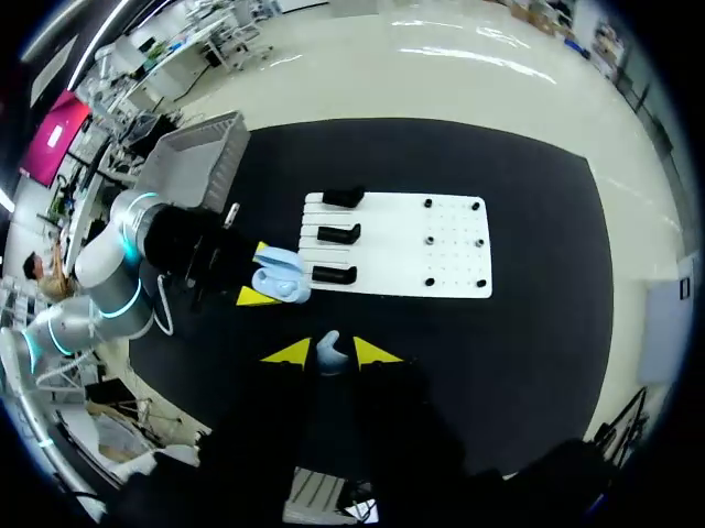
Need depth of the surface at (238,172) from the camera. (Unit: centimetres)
It's about 44.4 centimetres away.

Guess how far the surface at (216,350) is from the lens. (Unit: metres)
About 0.356 metres from the camera.

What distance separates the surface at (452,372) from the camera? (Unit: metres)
The camera is 0.276 metres from the surface at (452,372).

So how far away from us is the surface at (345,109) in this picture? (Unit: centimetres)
Around 140.4 centimetres.

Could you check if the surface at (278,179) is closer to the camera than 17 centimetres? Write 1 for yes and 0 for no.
0

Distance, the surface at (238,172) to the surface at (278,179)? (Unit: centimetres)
11.2 centimetres or so.

